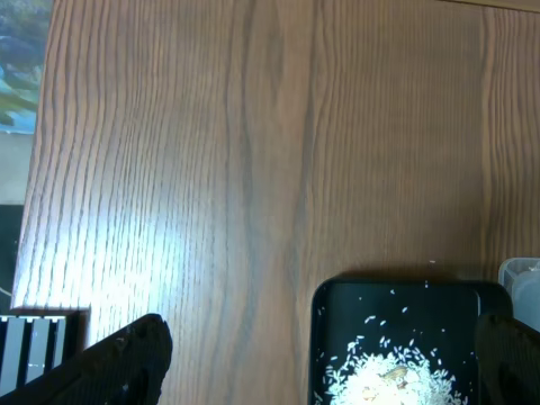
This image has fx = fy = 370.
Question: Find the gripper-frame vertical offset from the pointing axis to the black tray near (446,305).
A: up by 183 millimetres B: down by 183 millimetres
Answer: B

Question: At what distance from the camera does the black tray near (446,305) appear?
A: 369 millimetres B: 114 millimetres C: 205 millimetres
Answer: A

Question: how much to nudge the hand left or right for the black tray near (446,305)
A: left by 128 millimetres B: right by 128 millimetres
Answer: B

